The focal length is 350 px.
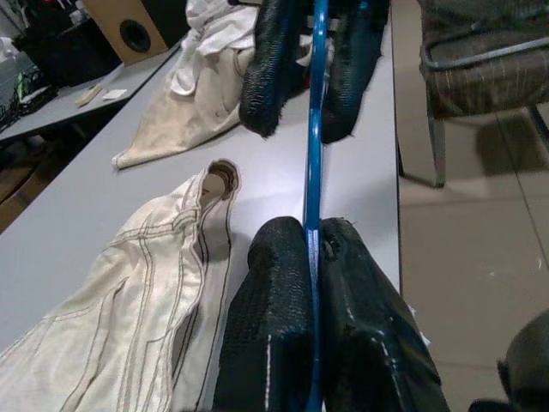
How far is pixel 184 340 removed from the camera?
304mm

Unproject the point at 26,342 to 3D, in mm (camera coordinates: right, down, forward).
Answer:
(-262, 144, 363)

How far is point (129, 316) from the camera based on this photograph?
324 millimetres

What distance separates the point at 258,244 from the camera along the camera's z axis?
0.084 m

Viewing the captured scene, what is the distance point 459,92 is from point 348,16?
103.9cm

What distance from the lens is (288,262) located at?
2.76 inches

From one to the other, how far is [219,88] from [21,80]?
3.604 feet

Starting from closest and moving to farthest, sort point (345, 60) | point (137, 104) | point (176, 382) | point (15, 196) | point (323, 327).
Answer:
point (323, 327), point (345, 60), point (176, 382), point (137, 104), point (15, 196)

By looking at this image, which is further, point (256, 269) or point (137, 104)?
point (137, 104)

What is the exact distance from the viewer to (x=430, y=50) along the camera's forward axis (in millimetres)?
1087

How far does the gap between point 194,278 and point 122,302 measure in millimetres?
82

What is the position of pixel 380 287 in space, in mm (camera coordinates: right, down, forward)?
(20, 16, 66)

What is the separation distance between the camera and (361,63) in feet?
0.401

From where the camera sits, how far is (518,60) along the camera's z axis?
93.4 cm

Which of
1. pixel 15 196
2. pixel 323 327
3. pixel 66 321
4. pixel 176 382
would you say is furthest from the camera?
pixel 15 196

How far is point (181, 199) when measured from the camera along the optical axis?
364mm

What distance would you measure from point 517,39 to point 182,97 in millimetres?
943

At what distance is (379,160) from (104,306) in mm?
327

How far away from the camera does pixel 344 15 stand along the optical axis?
130mm

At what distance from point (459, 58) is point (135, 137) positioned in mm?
913

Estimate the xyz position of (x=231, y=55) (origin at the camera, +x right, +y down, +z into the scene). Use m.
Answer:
(-0.073, -0.244, 0.567)

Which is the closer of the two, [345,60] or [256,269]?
[256,269]

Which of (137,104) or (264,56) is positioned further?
(137,104)
